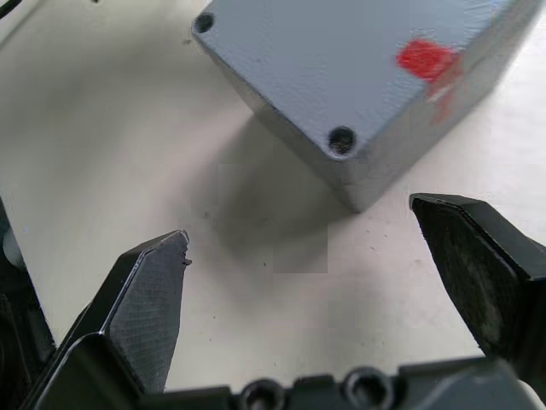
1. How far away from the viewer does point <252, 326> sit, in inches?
5.6 in
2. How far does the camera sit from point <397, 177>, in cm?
13.5 cm
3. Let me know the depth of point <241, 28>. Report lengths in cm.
10.9 cm
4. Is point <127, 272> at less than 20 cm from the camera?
yes
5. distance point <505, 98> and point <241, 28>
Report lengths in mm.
112 mm
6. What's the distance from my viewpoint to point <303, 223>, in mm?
150 mm
